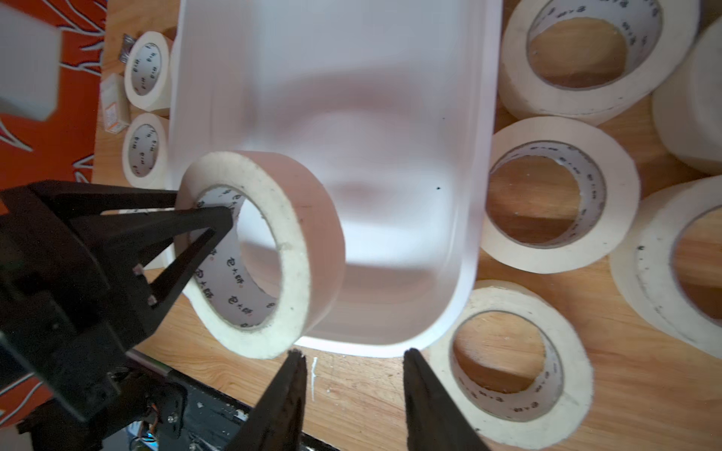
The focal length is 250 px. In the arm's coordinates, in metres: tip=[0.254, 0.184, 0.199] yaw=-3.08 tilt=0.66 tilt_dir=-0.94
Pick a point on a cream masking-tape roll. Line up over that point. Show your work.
Cream masking-tape roll: pixel (630, 14)
Where the gripper would land: (422, 287)
Error right in the image ≈ 0.165 m
Error up in the image ≈ 0.210 m
Image right, in the arm's axes = (cos(yaw), sin(yaw)) = (cos(-3.08), sin(-3.08)) = (-0.998, -0.062)
Image up, in the arm's axes = (-sin(yaw), cos(yaw)) = (0.062, -0.998)
Move = error right × image right + error up × image up = 0.165 × (-0.998, -0.062) + 0.210 × (0.062, -0.998) = (-0.152, -0.220) m
New position = tip + move = (0.254, 0.184) + (-0.152, -0.220) = (0.102, -0.036) m
Length of the move = √((-0.152)² + (-0.220)²) = 0.267 m
Lined up to begin with (within 0.02 m)? 0.267 ≥ 0.02, so no
